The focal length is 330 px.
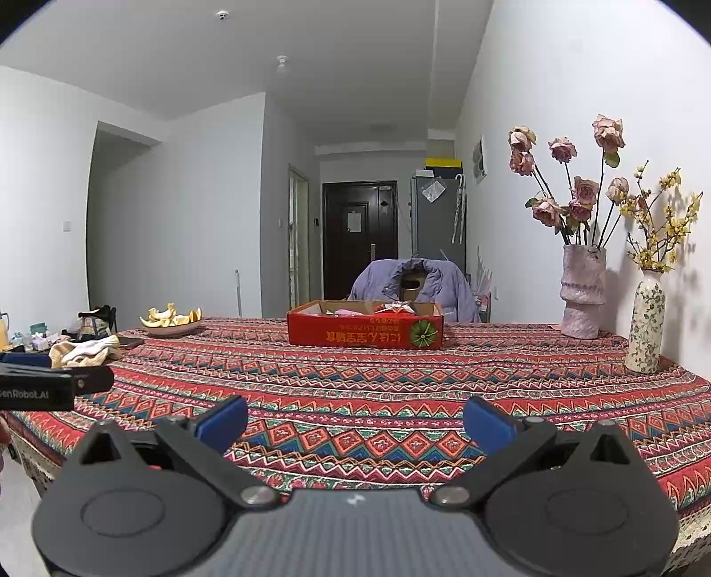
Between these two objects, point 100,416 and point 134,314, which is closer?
point 100,416

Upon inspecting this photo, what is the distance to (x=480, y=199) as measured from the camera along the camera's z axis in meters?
2.42

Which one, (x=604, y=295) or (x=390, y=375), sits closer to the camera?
(x=390, y=375)

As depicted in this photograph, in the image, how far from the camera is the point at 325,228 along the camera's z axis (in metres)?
5.06

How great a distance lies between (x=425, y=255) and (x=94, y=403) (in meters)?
3.16

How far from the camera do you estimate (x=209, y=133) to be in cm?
283.7

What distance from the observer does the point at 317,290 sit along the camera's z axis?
5.01m

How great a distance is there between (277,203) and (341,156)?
2.00 metres

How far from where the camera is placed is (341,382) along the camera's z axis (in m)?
0.49

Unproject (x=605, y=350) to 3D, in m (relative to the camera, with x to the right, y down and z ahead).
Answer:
(0.549, 0.066, 0.579)

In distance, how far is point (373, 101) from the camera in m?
3.04

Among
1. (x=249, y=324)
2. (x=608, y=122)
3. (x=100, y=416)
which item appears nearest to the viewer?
(x=100, y=416)

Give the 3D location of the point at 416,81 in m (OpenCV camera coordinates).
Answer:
(0.572, -2.307, 2.534)

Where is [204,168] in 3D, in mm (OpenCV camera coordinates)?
(-1592, -1587, 2914)

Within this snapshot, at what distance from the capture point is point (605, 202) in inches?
26.24

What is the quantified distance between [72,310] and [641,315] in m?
3.38

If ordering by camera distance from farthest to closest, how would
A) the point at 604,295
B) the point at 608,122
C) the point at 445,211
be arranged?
1. the point at 445,211
2. the point at 604,295
3. the point at 608,122

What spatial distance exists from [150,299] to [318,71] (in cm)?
302.3

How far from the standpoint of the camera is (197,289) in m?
3.16

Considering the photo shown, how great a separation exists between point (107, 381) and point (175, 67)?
126.04 inches

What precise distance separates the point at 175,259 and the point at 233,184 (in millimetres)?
1028

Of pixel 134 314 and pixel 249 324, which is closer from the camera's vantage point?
pixel 249 324

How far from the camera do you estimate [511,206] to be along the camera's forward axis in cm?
163.8
